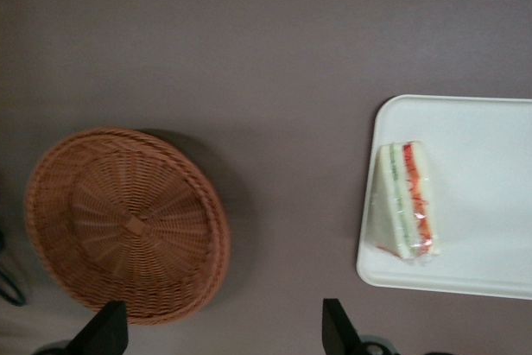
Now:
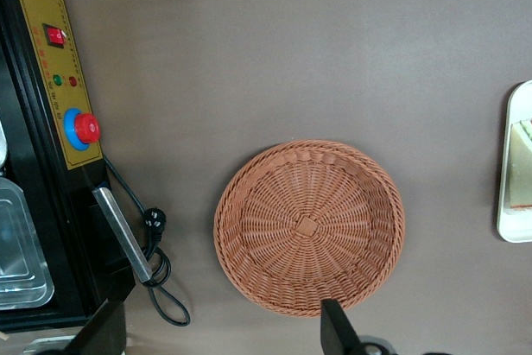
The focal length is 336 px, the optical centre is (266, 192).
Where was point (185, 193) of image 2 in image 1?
[15, 167]
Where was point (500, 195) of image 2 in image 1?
[362, 225]
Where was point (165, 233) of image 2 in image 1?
out of view
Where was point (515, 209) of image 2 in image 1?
[379, 249]
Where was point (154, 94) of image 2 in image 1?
out of view
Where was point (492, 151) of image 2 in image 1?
[357, 174]
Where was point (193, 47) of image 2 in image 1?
[14, 2]
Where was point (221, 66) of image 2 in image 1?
[46, 29]
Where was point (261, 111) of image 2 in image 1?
[91, 88]
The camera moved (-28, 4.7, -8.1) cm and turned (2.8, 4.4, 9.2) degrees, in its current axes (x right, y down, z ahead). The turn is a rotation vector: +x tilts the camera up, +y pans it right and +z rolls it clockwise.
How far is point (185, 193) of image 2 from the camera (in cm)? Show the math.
Match in image 1: (15, 167)
Lens distortion: small
Corrected for the turn = (15, 167) rotated by (-2.8, -4.4, -9.2) degrees = (-27, 228)
Parallax in x = -27 - 185 = -212 px
Pixels from centre = -27 - 266 = -293 px
Depth = (focal length * move right - pixels from centre * move ahead) / parallax = (336 * (-28) - (-293) * (-8.1)) / (-212) = (-9408 - 2373.3) / (-212) = -11781.3 / (-212) = 55.6 cm
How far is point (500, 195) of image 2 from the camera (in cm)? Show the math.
Match in image 1: (362, 225)
Lens distortion: small
Corrected for the turn = (362, 225) rotated by (-2.8, -4.4, -9.2) degrees = (340, 227)
Parallax in x = 340 - 500 = -160 px
Pixels from centre = 340 - 266 = 74 px
Depth = (focal length * move right - pixels from centre * move ahead) / parallax = (336 * (-28) - 74 * (-8.1)) / (-160) = (-9408 - (-599.4)) / (-160) = -8808.6 / (-160) = 55.1 cm
